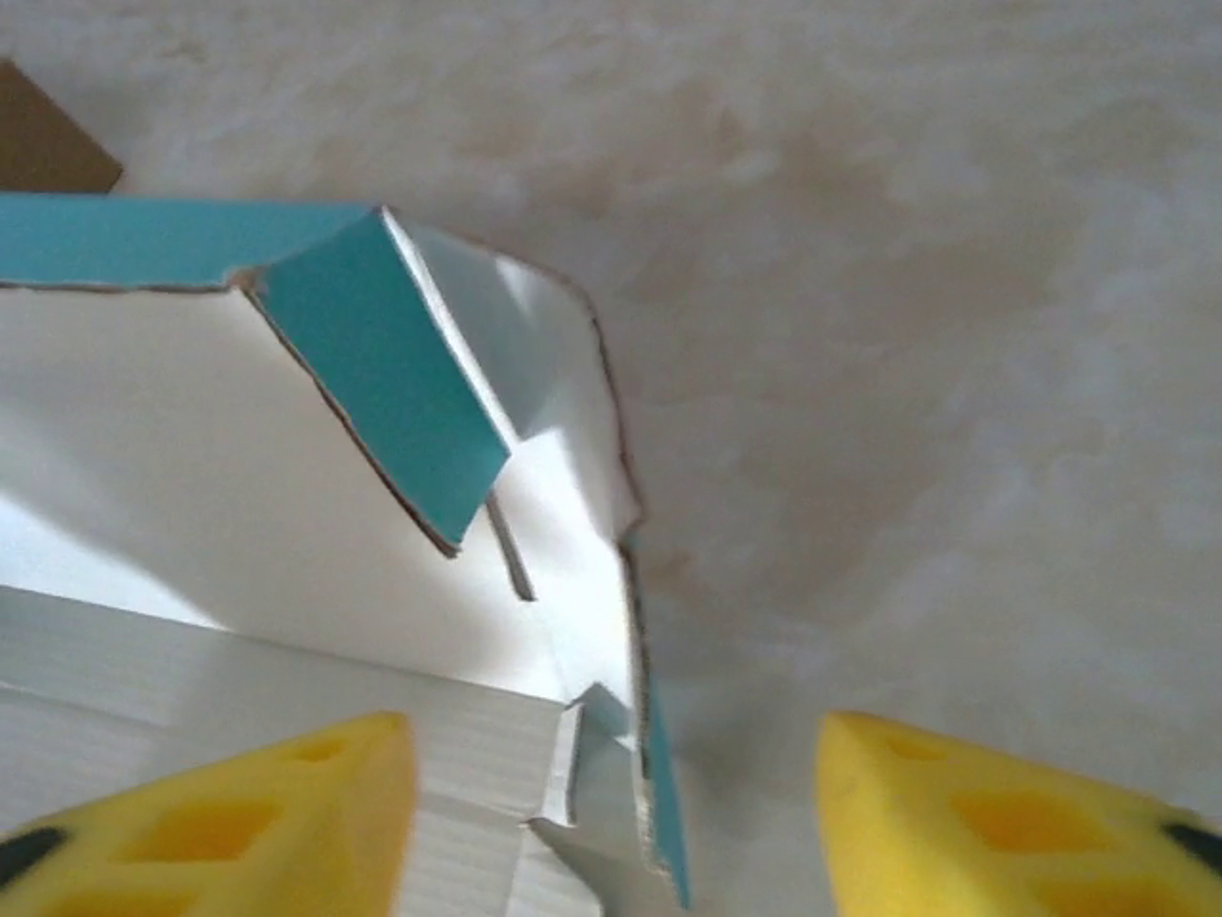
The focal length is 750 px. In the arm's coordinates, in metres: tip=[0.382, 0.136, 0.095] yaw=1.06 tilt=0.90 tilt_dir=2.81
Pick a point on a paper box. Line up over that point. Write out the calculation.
Paper box: pixel (367, 438)
Where the gripper would land: (698, 777)
Error right in the picture ≈ -0.029 m
Error up in the picture ≈ 0.038 m
Picture right, in the arm's axes = (cos(yaw), sin(yaw)) = (cos(1.06), sin(1.06)) = (0.489, 0.872)
Picture up, in the arm's axes = (-sin(yaw), cos(yaw)) = (-0.872, 0.489)
Move = error right × picture right + error up × picture up = -0.029 × (0.489, 0.872) + 0.038 × (-0.872, 0.489) = (-0.047, -0.007) m
Goal = tip + move = (0.382, 0.136) + (-0.047, -0.007) = (0.335, 0.129) m
Distance to move = √((-0.047)² + (-0.007)²) = 0.048 m
Lined up already (within 0.02 m)? 0.048 ≥ 0.02, so no
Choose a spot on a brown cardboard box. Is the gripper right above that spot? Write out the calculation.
Brown cardboard box: pixel (48, 153)
Where the gripper would land: (698, 777)
Error right in the picture ≈ -0.219 m
Error up in the picture ≈ 0.209 m
Picture right, in the arm's axes = (cos(yaw), sin(yaw)) = (cos(1.06), sin(1.06)) = (0.489, 0.872)
Picture up, in the arm's axes = (-sin(yaw), cos(yaw)) = (-0.872, 0.489)
Move = error right × picture right + error up × picture up = -0.219 × (0.489, 0.872) + 0.209 × (-0.872, 0.489) = (-0.289, -0.089) m
Goal = tip + move = (0.382, 0.136) + (-0.289, -0.089) = (0.093, 0.047) m
Distance to move = √((-0.289)² + (-0.089)²) = 0.302 m
Lined up (within 0.02 m)? 0.302 ≥ 0.02, so no
